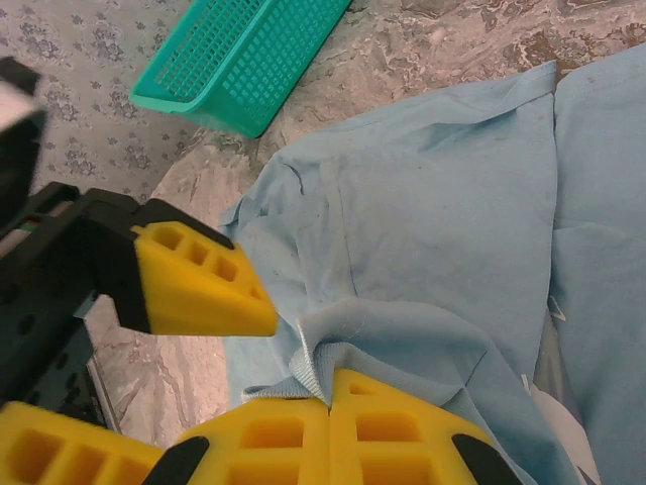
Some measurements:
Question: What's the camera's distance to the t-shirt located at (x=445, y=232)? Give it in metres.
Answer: In this image, the depth of the t-shirt located at (x=445, y=232) is roughly 0.273m.

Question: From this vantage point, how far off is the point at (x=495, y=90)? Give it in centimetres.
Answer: The distance from the camera to the point at (x=495, y=90) is 31.9cm.

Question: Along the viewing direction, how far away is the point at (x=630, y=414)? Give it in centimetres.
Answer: The z-distance from the camera to the point at (x=630, y=414) is 18.9cm.

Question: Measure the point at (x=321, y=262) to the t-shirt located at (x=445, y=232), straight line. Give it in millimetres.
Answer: Between the point at (x=321, y=262) and the t-shirt located at (x=445, y=232), the distance is 110mm.

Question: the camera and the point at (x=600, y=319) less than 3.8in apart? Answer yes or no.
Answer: no

